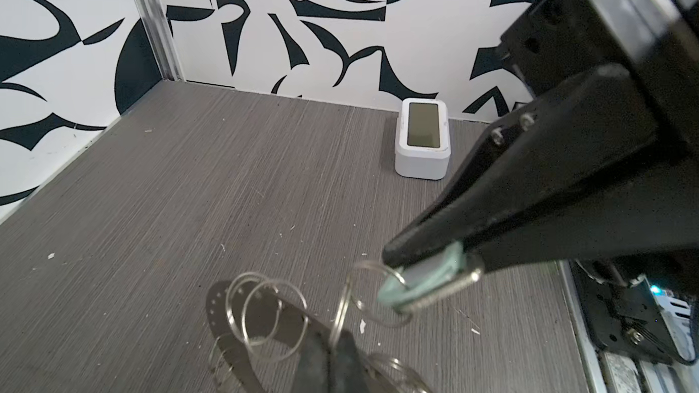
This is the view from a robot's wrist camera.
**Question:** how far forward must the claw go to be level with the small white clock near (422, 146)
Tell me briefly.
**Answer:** 14.9 inches ahead.

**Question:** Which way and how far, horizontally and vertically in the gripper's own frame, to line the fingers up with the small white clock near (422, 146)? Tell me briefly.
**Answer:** The gripper should go 5.7 inches right and 4.5 inches down.

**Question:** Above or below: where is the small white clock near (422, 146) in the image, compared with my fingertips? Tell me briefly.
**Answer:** In the image, the small white clock near (422, 146) is above the fingertips.

